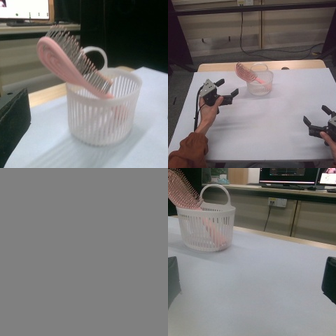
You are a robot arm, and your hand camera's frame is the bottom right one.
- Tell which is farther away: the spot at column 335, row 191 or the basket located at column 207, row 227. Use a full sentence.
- In terms of distance to the camera, between the spot at column 335, row 191 and the basket located at column 207, row 227 the larger belongs to the spot at column 335, row 191.
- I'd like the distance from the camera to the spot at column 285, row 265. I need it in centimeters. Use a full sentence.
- Measured from the camera, the spot at column 285, row 265 is 31.5 cm away.
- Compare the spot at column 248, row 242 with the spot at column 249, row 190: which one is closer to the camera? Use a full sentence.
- Comparing the spot at column 248, row 242 with the spot at column 249, row 190, the nearer to the camera is the spot at column 248, row 242.
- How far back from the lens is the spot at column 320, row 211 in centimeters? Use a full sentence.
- The photo places the spot at column 320, row 211 at a depth of 138.8 cm.
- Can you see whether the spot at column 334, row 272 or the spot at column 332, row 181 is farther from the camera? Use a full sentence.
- In this photo, of the spot at column 334, row 272 and the spot at column 332, row 181, the more distant one is the spot at column 332, row 181.
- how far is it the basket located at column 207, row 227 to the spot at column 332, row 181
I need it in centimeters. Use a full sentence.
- From the basket located at column 207, row 227 to the spot at column 332, row 181 it is 161.1 cm.
